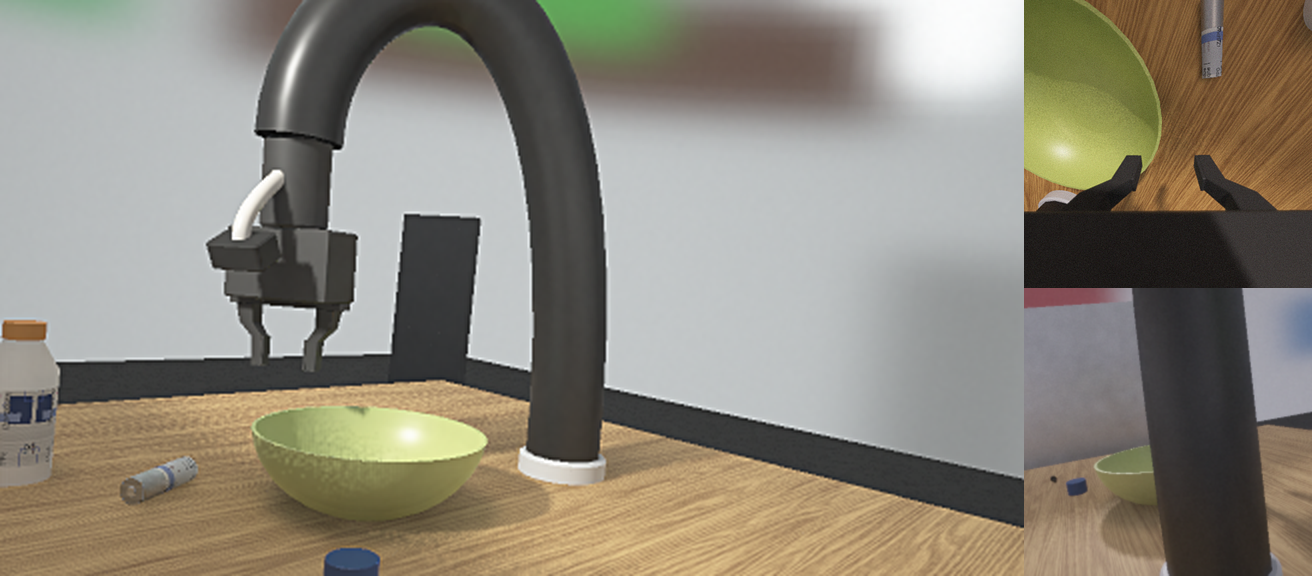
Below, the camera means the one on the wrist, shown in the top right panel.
Prompt: From the wrist cam's point of view, where is the battery relative to the gripper's aim, horizontally and vertically?
Response: Right by 4.3 cm, up by 9.3 cm

Prompt: Find the offset of the bowl from the fingertip point, expressed in the gripper frame.
Response: Left by 11.0 cm, up by 3.6 cm, forward by 9.7 cm

Prompt: Can you tell how far the battery is from the camera?
Response: 13.0 cm

